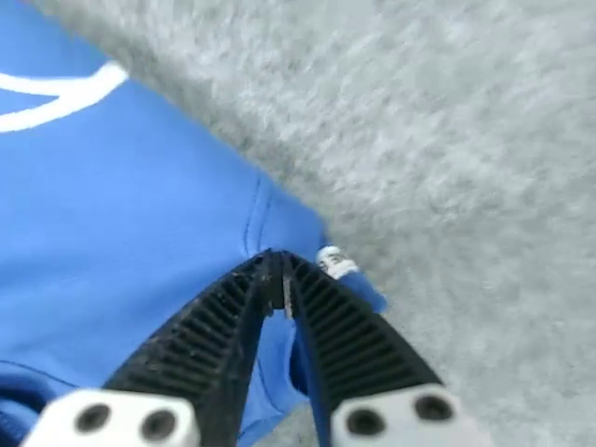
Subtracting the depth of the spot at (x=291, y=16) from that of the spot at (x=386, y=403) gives -4.5cm.
